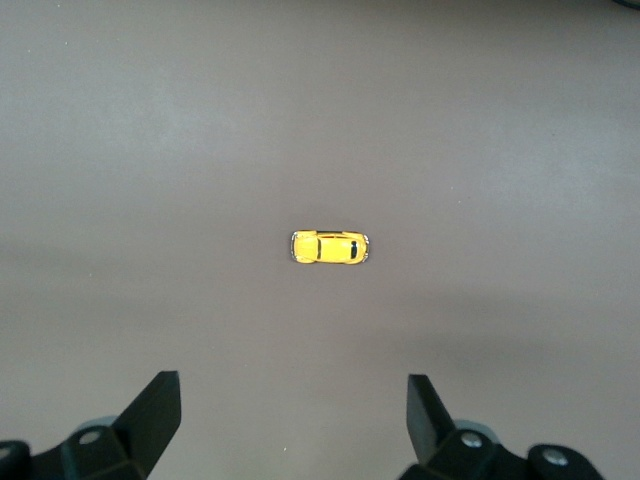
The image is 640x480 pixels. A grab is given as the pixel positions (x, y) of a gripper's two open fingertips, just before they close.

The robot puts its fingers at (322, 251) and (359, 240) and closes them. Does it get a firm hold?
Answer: No

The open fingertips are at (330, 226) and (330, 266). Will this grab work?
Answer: Yes

